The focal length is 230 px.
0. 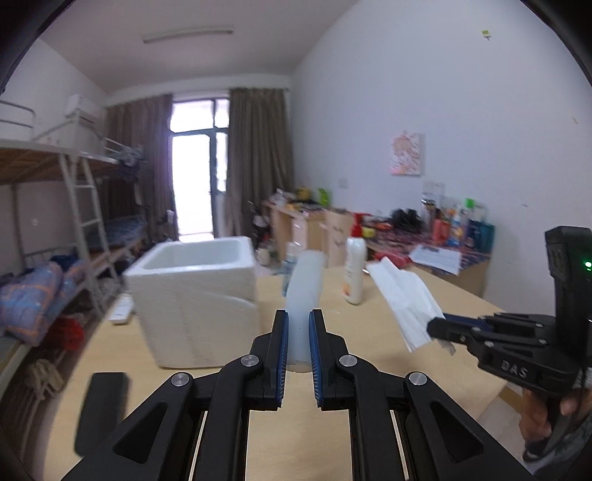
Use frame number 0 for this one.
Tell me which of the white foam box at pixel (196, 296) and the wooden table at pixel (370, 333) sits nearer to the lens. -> The white foam box.
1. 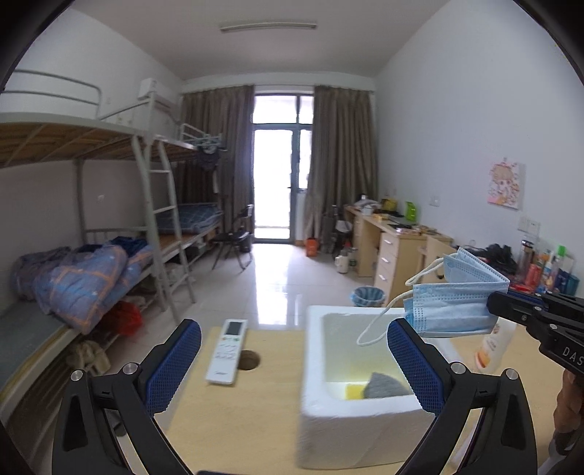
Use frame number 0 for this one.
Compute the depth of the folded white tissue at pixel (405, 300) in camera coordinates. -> 0.203 m.
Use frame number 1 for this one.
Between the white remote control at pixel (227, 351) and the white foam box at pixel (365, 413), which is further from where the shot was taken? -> The white remote control.
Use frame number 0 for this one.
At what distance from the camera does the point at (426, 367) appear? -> 0.284 m.
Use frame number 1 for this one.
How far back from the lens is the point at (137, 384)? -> 0.055 m.
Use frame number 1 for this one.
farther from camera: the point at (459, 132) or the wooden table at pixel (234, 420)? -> The point at (459, 132).
